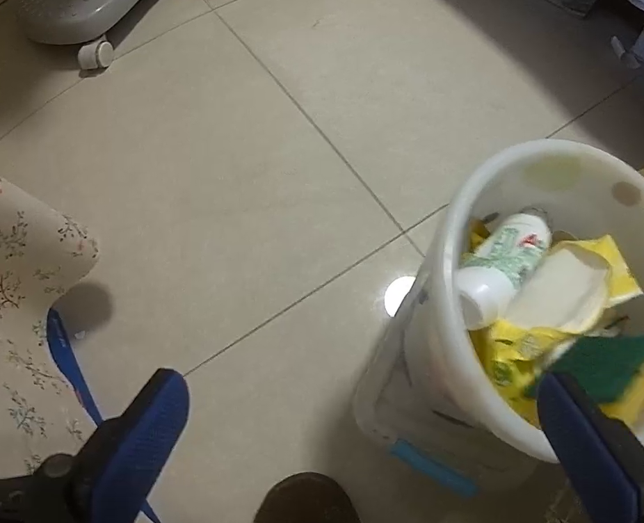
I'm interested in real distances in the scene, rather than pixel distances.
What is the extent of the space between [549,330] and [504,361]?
2.9 centimetres

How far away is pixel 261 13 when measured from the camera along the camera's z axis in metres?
0.70

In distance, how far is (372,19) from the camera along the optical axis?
68.7cm

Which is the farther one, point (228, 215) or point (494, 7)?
point (494, 7)

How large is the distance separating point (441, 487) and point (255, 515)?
213 mm

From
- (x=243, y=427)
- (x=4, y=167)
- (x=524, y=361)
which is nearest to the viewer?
(x=524, y=361)

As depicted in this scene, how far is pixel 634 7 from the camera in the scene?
72.3 centimetres

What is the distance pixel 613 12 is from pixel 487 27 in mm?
416

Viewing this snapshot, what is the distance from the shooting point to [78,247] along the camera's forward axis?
1.244 feet

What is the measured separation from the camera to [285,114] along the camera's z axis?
60.7 cm

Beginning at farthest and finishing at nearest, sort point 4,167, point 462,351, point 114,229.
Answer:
1. point 4,167
2. point 114,229
3. point 462,351

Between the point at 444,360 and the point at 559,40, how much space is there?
0.81 m

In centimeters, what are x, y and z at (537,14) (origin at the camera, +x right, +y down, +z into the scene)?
(44.0, -52.2, 70.7)

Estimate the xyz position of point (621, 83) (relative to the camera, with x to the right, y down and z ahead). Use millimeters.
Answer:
(585, -357, 642)

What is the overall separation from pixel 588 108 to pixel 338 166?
1.534ft

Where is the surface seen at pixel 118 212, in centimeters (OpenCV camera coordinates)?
(-29.0, -6.8, 55.7)

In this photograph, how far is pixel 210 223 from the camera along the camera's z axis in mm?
546

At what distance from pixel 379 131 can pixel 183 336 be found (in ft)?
1.26

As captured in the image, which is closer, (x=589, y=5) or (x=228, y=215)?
(x=228, y=215)

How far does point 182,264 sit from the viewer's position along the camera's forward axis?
0.53 metres

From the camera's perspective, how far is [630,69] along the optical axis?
658 mm

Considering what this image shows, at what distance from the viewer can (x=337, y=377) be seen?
0.47 meters
